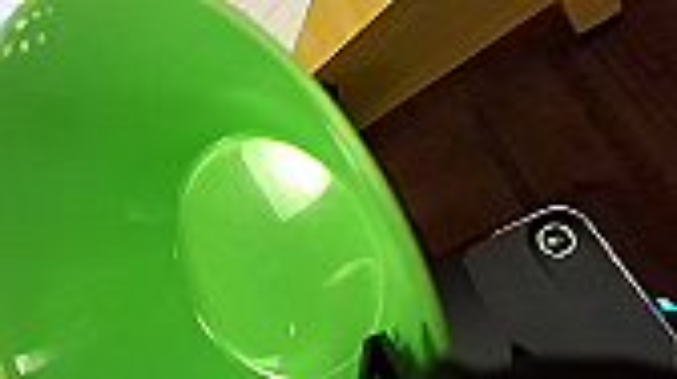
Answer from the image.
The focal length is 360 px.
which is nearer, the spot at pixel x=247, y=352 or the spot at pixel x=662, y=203 The spot at pixel x=247, y=352
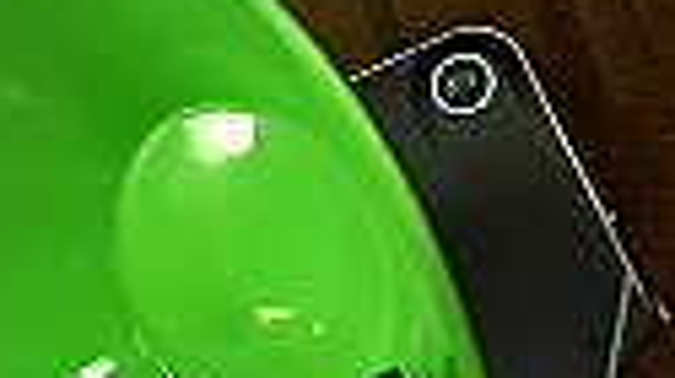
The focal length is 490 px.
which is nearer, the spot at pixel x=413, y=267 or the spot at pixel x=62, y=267 The spot at pixel x=413, y=267
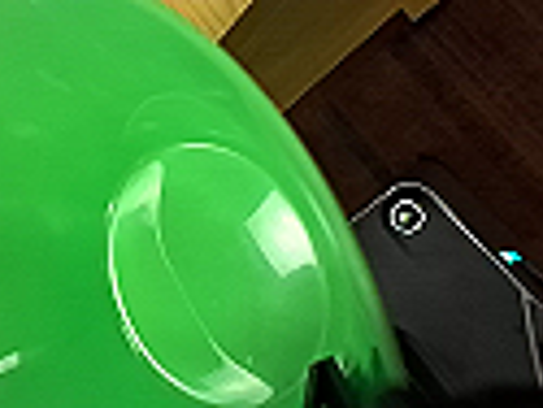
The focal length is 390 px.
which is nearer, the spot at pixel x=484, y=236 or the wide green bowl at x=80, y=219 The wide green bowl at x=80, y=219
